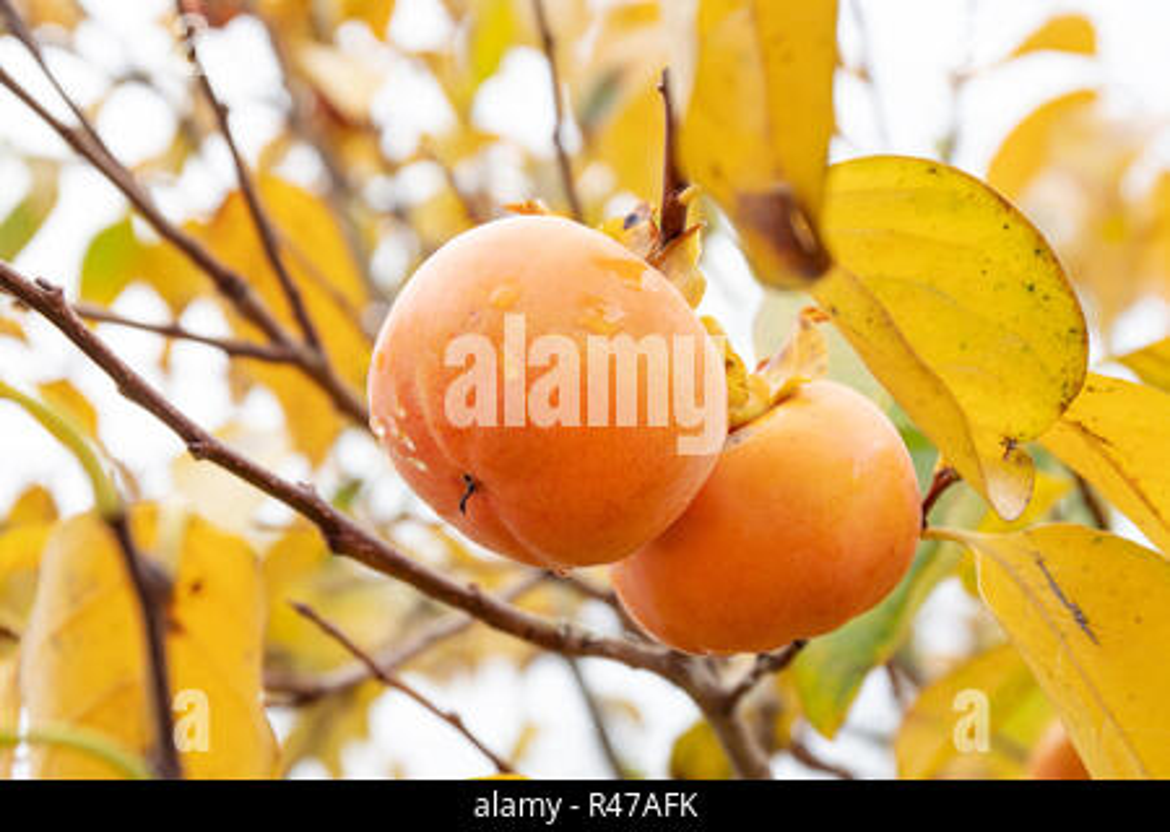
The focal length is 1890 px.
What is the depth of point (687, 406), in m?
0.372
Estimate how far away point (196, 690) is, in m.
0.484
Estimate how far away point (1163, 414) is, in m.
0.425
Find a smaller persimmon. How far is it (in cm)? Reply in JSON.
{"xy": [783, 531], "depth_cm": 39.7}
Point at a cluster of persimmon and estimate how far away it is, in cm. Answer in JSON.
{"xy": [640, 477], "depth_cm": 36.9}
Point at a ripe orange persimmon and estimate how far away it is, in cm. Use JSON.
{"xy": [542, 396], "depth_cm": 35.8}
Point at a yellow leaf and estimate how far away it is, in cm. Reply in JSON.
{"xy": [955, 313], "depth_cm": 39.3}
